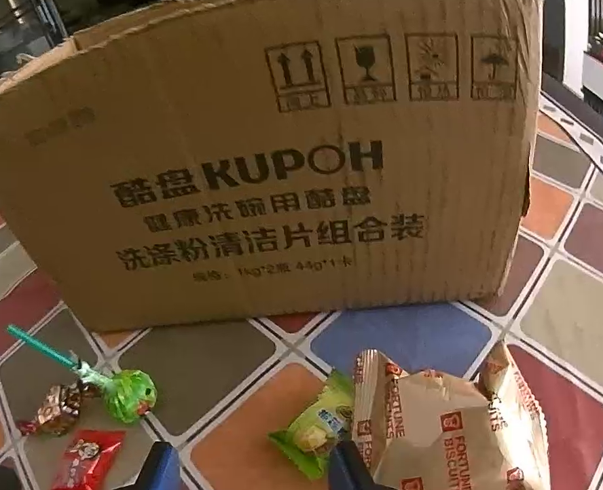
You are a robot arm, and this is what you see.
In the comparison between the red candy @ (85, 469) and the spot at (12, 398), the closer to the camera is the red candy @ (85, 469).
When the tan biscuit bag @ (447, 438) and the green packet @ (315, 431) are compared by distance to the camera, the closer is the tan biscuit bag.
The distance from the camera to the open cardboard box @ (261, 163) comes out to 5.8 inches.
